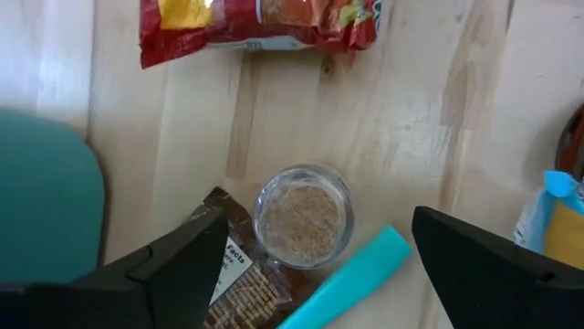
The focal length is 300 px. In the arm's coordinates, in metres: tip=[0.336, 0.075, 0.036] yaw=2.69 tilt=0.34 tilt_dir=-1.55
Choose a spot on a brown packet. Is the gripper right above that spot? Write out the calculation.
Brown packet: at (270, 289)
Spot straight below the gripper: (321, 218)
Gap right in the picture ≈ -0.031 m
Gap up in the picture ≈ -0.048 m
Picture right, in the arm's axes = (cos(yaw), sin(yaw)) = (cos(2.69), sin(2.69)) = (-0.900, 0.436)
Picture up, in the arm's axes = (-sin(yaw), cos(yaw)) = (-0.436, -0.900)
Move = gap right × picture right + gap up × picture up = -0.031 × (-0.900, 0.436) + (-0.048) × (-0.436, -0.900) = (0.049, 0.030) m
New position = tip + move = (0.336, 0.075) + (0.049, 0.030) = (0.385, 0.105) m
Length of the move = √(0.049² + 0.030²) = 0.057 m
Lined up (within 0.02 m)? 0.057 ≥ 0.02, so no
